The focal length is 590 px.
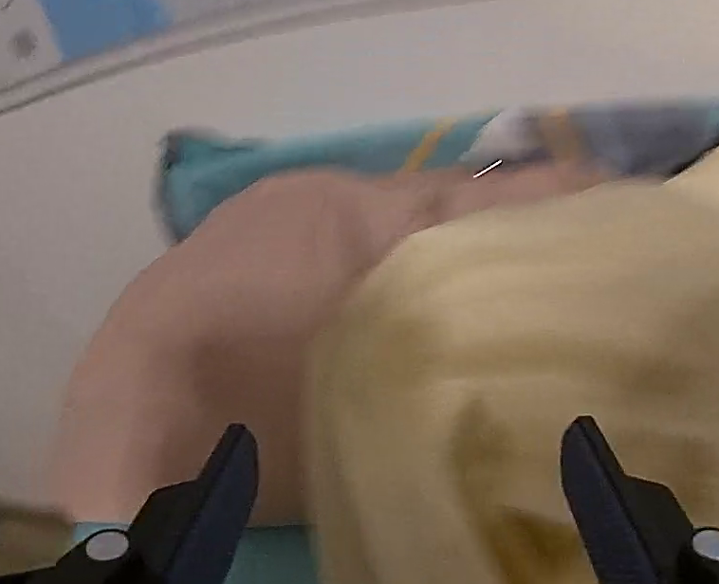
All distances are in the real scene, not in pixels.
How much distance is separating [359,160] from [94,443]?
0.260 meters

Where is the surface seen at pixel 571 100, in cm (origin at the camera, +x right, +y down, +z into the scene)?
(14.8, -13.6, 37.6)

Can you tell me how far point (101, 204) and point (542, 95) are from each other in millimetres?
378

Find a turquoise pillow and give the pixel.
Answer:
[311, 163]

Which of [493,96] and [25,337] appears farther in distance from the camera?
[25,337]

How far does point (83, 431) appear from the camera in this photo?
25.7 cm

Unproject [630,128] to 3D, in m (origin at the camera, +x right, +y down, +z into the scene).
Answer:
(0.189, -0.115, 0.365)

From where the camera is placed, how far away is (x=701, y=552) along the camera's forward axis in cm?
6.7

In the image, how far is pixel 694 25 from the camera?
1.055 feet

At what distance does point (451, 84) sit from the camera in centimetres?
38.1

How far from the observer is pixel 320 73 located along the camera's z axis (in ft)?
1.262

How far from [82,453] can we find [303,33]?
0.292 meters

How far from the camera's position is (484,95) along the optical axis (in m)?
0.383

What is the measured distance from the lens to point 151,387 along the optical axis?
264 mm

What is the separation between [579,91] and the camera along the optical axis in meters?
0.371

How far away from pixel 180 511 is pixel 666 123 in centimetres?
39.7

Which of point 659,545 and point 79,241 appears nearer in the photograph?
point 659,545

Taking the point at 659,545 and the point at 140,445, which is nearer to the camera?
the point at 659,545

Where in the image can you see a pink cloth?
[207, 334]
